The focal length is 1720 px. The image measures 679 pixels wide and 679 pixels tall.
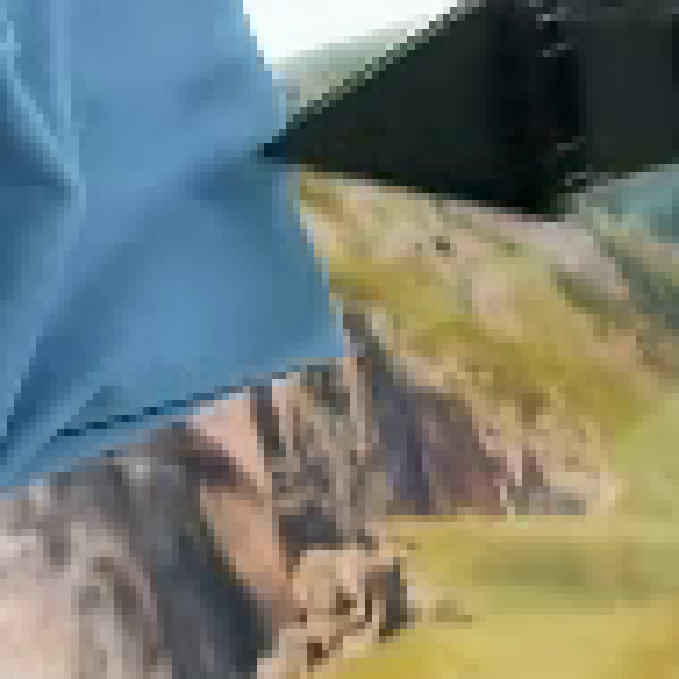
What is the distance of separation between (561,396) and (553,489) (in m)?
0.037

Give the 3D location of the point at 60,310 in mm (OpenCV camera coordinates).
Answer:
(-73, -7, 461)

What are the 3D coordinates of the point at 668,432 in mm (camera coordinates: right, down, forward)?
(133, 37, 692)

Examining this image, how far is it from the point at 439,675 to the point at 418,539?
0.046 meters

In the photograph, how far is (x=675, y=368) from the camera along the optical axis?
0.706 metres

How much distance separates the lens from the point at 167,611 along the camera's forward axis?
1.606ft

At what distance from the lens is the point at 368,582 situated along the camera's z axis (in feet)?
1.806

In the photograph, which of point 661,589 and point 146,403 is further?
point 661,589

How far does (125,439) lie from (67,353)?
0.109ft

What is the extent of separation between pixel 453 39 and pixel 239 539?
15.9 cm

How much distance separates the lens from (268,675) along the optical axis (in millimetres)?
512

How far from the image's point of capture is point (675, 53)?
46.8 cm

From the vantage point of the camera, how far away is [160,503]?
19.51 inches

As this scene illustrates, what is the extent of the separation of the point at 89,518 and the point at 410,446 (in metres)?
0.138

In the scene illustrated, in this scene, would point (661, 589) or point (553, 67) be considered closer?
point (553, 67)

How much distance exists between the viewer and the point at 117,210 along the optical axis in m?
0.482

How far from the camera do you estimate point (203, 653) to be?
1.628ft

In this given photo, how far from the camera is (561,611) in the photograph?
62.0 cm

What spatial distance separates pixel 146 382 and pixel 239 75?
0.100 m

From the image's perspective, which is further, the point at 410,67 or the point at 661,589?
the point at 661,589

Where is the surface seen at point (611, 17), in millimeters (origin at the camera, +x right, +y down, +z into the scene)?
(74, -87, 471)
